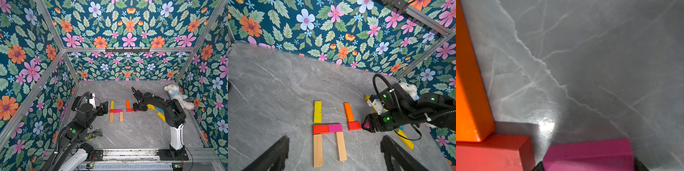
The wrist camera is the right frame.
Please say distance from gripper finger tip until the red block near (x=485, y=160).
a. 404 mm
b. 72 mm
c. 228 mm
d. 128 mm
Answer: b
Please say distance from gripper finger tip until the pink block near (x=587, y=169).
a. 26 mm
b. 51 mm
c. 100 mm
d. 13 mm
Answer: d
